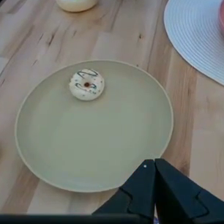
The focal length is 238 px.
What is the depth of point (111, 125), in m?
0.314
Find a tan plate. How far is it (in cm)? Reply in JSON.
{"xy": [117, 142], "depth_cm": 30.1}
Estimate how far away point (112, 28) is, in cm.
43.0
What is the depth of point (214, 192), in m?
0.272
